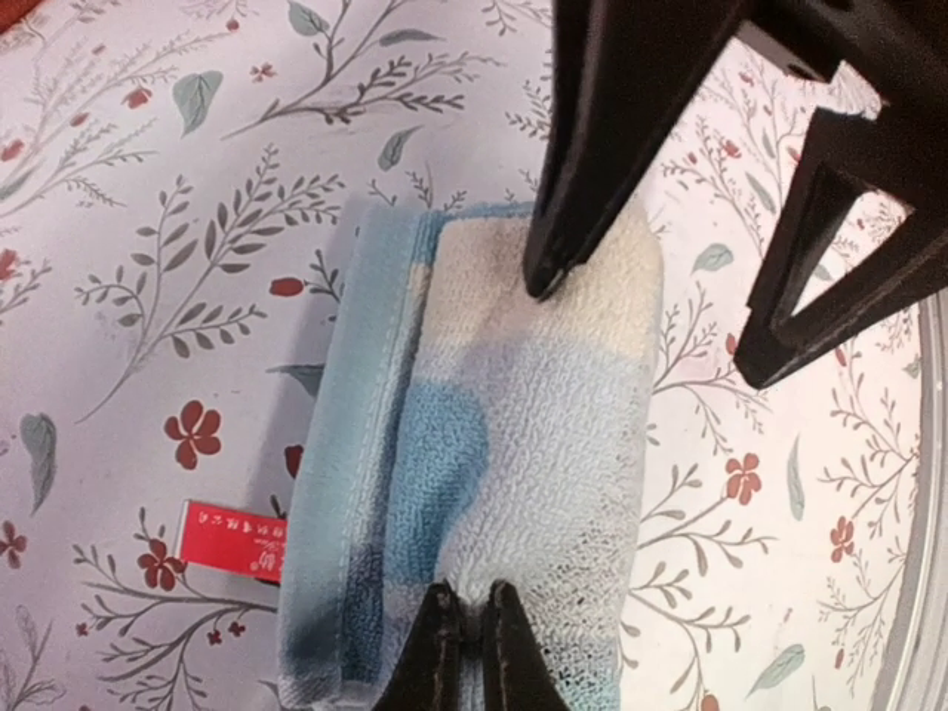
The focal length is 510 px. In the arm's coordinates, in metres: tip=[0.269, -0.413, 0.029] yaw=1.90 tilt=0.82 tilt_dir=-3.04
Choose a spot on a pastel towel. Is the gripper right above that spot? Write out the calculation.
Pastel towel: at (476, 458)
Where the gripper would land: (471, 603)
Offset right in the picture ≈ -0.002 m
Offset up in the picture ≈ 0.029 m
Picture right, in the arm's axes = (cos(yaw), sin(yaw)) = (cos(1.90), sin(1.90)) = (-0.323, 0.946)
Picture up, in the arm's axes = (-sin(yaw), cos(yaw)) = (-0.946, -0.323)
Move = offset right × picture right + offset up × picture up = -0.002 × (-0.323, 0.946) + 0.029 × (-0.946, -0.323) = (-0.027, -0.011) m
Goal = tip + move = (0.269, -0.413) + (-0.027, -0.011) = (0.242, -0.424) m
Length of the move = √((-0.027)² + (-0.011)²) = 0.029 m
Lined up (within 0.02 m)? 0.029 ≥ 0.02, so no
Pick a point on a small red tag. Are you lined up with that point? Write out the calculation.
Small red tag: at (225, 539)
Where the gripper would land: (471, 603)
Offset right in the picture ≈ -0.056 m
Offset up in the picture ≈ 0.010 m
Picture right, in the arm's axes = (cos(yaw), sin(yaw)) = (cos(1.90), sin(1.90)) = (-0.323, 0.946)
Picture up, in the arm's axes = (-sin(yaw), cos(yaw)) = (-0.946, -0.323)
Move = offset right × picture right + offset up × picture up = -0.056 × (-0.323, 0.946) + 0.010 × (-0.946, -0.323) = (0.009, -0.056) m
Goal = tip + move = (0.269, -0.413) + (0.009, -0.056) = (0.278, -0.469) m
Length of the move = √(0.009² + (-0.056)²) = 0.057 m
Lined up (within 0.02 m)? 0.057 ≥ 0.02, so no
